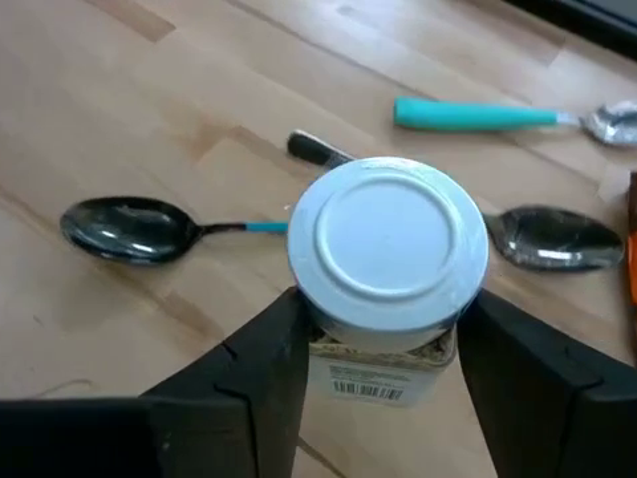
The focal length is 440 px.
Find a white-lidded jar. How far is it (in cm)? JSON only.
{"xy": [388, 256], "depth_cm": 9.2}
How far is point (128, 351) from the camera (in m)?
0.219
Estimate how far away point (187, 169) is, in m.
0.268
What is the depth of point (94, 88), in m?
0.294
